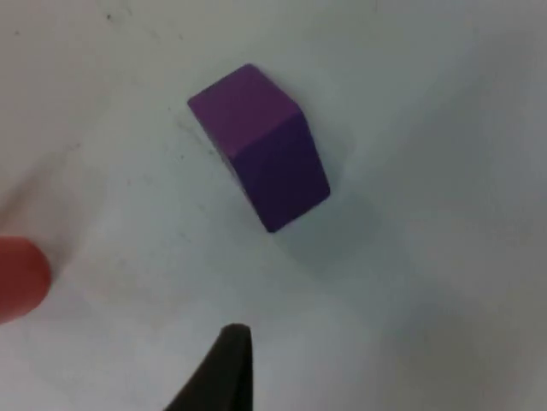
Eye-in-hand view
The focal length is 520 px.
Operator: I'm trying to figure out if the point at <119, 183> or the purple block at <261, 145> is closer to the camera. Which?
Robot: The nearer one is the purple block at <261, 145>.
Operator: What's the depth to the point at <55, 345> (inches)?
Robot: 7.5 inches or so.
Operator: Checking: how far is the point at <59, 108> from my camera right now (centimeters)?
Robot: Maybe 19.4 centimeters.
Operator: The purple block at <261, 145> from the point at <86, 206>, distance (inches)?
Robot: Just about 2.8 inches.
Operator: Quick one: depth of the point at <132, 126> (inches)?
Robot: Roughly 7.7 inches from the viewpoint.
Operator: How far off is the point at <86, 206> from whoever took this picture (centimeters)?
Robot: I'd say 19.4 centimeters.
